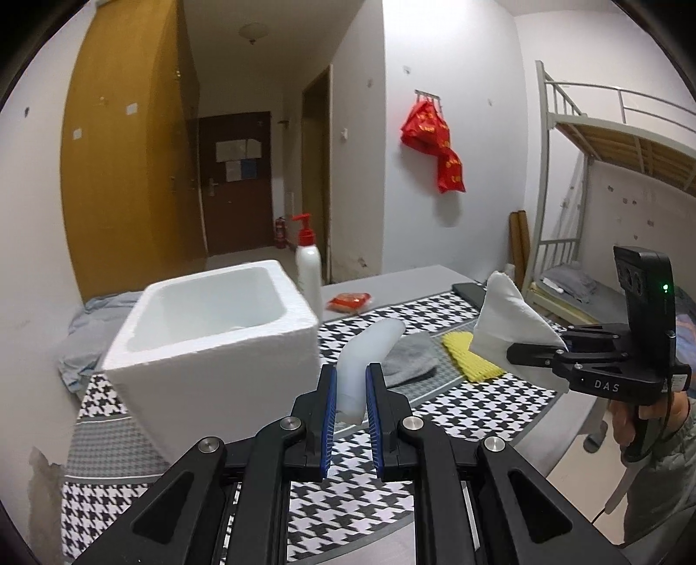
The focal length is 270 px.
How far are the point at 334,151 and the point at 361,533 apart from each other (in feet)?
7.252

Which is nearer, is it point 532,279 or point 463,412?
point 463,412

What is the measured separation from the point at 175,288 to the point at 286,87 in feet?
12.806

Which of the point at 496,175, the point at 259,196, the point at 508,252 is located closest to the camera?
the point at 496,175

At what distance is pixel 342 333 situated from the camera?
47.0 centimetres

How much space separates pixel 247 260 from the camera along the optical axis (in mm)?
3279

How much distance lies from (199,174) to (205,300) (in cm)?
373.0

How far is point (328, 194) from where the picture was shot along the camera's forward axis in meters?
2.194

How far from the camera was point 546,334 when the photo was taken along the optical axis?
0.173 meters

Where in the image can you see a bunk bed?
(629,143)

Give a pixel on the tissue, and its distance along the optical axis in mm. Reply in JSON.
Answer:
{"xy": [506, 321], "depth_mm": 182}

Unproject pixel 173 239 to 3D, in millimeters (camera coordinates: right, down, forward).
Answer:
(-1204, -428, 1502)

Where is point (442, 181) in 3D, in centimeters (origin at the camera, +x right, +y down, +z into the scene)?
(57.4, -75.8, 148.1)

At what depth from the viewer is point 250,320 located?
1.083ft

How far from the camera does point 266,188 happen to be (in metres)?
3.487

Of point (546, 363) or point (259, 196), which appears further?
point (259, 196)

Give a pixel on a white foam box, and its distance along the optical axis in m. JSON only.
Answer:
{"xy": [209, 343], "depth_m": 0.164}

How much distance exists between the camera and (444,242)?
5.785ft

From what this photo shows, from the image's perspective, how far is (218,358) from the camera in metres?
0.164

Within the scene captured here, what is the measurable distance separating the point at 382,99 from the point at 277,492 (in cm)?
168.2
